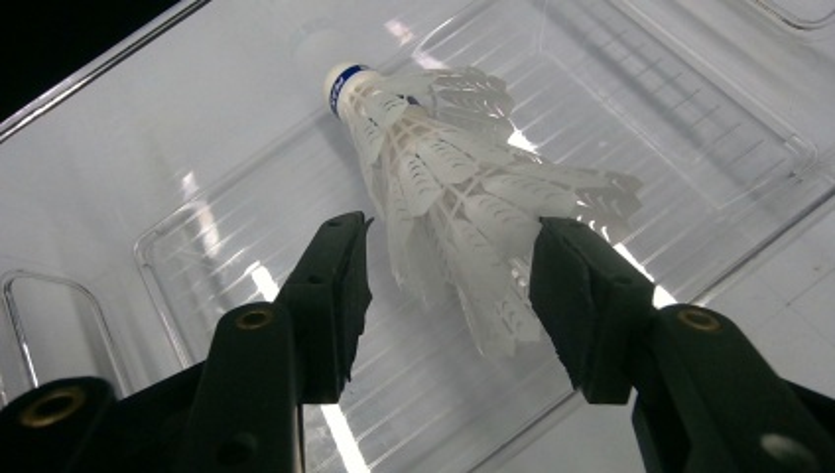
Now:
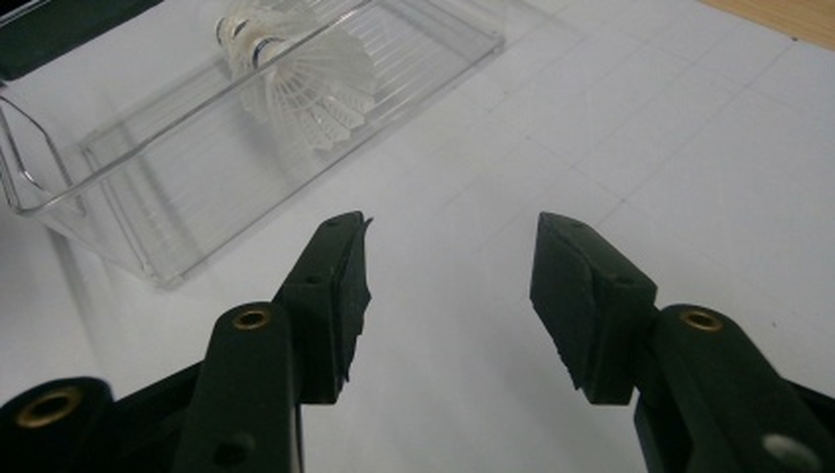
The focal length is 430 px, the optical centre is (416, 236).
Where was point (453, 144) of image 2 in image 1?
hidden
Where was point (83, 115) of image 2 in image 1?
[133, 192]
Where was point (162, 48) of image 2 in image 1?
[232, 79]
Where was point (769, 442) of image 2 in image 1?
on the gripper
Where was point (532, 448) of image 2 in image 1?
out of view
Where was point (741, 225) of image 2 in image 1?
out of view
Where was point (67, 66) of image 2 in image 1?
[102, 93]
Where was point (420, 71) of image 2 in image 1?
[657, 197]
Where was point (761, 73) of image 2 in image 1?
out of view
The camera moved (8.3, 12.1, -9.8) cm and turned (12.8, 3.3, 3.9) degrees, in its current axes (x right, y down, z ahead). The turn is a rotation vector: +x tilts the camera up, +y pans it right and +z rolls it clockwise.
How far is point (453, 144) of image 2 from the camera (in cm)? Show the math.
Same point in image 1: hidden, so can't triangulate
Depth ≈ 23.9 cm
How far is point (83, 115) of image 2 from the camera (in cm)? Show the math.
Same point in image 1: (133, 192)
Lens distortion: small
With the camera's turn undone = (133, 192) rotated by (-12.8, -3.3, -3.9) degrees = (95, 310)
Parallax in y = 310 - 115 = 195 px
Pixels from centre = 310 - 236 = 74 px
Depth = (focal length * move down - pixels from centre * move ahead) / parallax = (430 * 12.1 - 74 * (-9.8)) / 195 = (5203 - (-725.2)) / 195 = 5928.2 / 195 = 30.4 cm
